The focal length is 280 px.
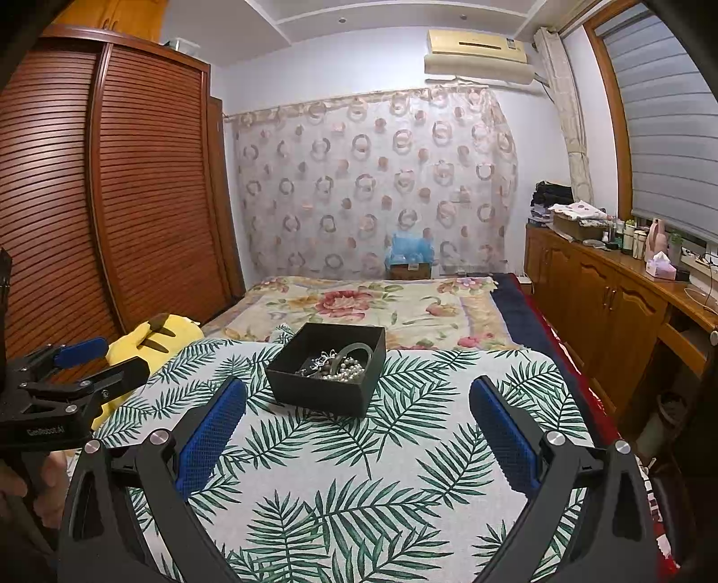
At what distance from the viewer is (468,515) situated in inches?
7.07

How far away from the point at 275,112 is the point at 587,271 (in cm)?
254.1

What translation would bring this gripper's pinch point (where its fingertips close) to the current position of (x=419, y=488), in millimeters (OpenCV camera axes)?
(59, 143, 89)

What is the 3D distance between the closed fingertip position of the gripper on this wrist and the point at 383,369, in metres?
0.280

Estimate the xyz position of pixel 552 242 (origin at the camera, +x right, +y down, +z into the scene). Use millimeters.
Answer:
(1339, -410, 1528)

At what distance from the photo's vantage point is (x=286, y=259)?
7.751ft

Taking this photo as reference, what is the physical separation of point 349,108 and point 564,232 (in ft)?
5.942

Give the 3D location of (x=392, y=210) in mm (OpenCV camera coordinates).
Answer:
(277, -729, 2091)

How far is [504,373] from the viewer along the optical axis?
351mm

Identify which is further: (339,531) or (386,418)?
(386,418)

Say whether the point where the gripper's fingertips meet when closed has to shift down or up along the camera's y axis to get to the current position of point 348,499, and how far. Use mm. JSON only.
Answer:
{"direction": "down", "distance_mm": 152}

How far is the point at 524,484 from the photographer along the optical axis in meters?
0.058

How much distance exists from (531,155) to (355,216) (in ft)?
5.195

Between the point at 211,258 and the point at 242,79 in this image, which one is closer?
the point at 211,258

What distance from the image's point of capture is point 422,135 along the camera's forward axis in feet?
5.926

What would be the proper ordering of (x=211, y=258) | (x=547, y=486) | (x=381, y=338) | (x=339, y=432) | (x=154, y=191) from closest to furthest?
1. (x=547, y=486)
2. (x=339, y=432)
3. (x=381, y=338)
4. (x=154, y=191)
5. (x=211, y=258)

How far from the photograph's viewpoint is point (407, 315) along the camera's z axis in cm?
117.7

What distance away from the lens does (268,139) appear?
6.428 feet

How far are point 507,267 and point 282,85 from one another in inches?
98.13

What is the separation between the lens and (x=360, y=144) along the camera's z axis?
1.910 metres

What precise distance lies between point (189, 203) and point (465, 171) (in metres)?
1.880

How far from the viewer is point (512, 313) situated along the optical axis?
41.87 inches

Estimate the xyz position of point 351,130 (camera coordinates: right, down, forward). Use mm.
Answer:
(-49, -1350, 1870)

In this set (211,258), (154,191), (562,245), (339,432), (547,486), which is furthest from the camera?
(562,245)

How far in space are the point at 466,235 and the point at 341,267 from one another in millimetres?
1067

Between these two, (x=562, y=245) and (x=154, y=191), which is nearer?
(x=154, y=191)

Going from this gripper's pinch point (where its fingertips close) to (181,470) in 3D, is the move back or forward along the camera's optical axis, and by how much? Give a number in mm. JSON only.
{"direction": "back", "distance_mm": 72}
